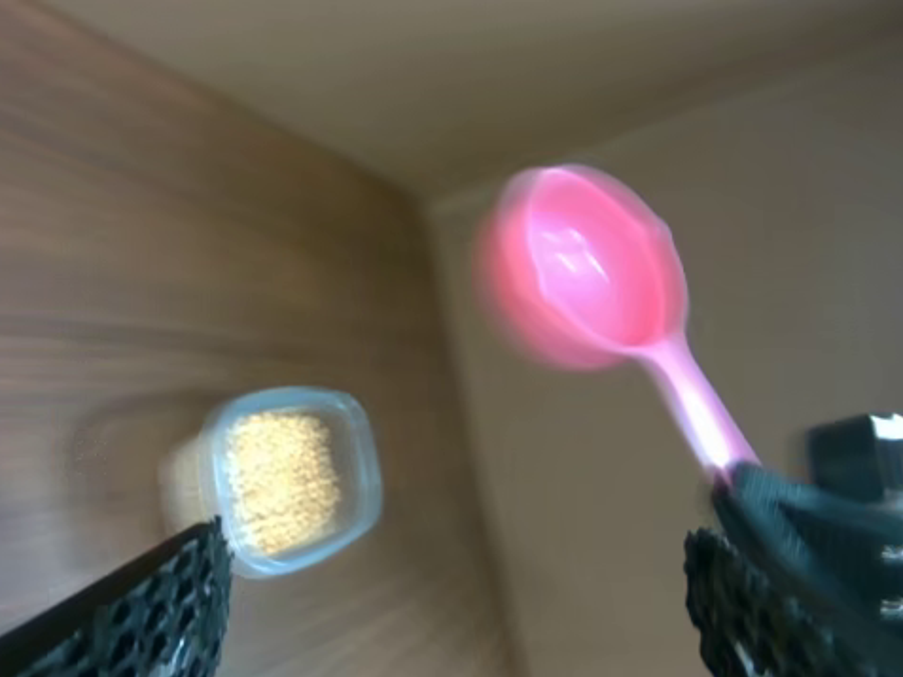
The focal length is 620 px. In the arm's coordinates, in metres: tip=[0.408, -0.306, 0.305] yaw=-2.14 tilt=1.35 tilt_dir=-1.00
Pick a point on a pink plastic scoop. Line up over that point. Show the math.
Pink plastic scoop: pixel (587, 280)
Spot straight below the gripper: left of the image
Offset right in the image ~ 0.086 m
Offset up in the image ~ 0.126 m
Image right, in the arm's axes = (cos(yaw), sin(yaw)) = (cos(-2.14), sin(-2.14)) = (-0.539, -0.842)
Image up, in the arm's axes = (-sin(yaw), cos(yaw)) = (0.842, -0.539)
Move = offset right * image right + offset up * image up = 0.086 * (-0.539, -0.842) + 0.126 * (0.842, -0.539) = (0.060, -0.140) m
Goal = tip + move = (0.408, -0.306) + (0.060, -0.140) = (0.468, -0.446) m
Distance to move = sqrt(0.060**2 + (-0.140)**2) = 0.152 m
Lined up already (within 0.02 m)? 0.152 >= 0.02, so no
